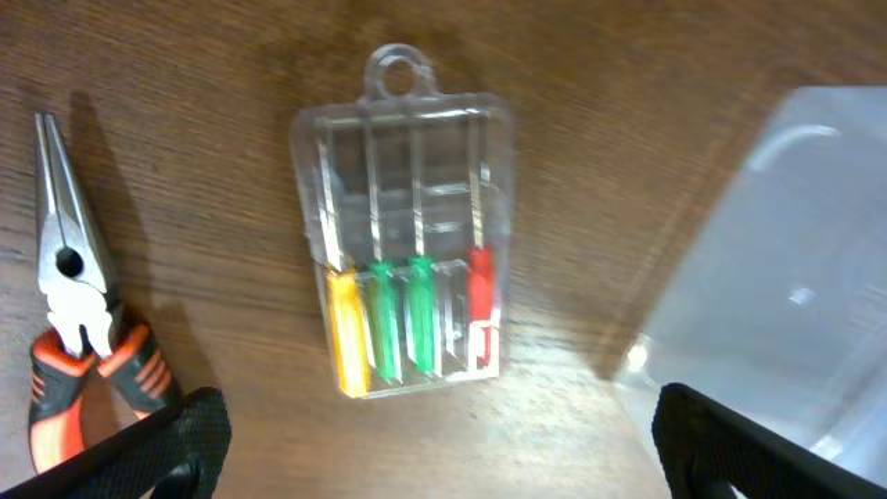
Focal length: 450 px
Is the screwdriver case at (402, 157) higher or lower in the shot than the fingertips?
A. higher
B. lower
A
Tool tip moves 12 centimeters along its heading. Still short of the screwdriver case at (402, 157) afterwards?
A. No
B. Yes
A
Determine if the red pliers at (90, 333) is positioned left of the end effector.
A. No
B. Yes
B
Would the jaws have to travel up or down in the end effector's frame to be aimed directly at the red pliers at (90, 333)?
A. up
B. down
B
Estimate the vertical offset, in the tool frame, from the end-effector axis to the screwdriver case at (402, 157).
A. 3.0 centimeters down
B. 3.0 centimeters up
B
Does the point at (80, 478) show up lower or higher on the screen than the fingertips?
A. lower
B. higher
A
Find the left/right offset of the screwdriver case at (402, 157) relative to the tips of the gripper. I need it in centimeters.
1.5 centimeters to the left
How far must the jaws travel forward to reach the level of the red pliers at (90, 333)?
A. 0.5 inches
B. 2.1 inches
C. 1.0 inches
B
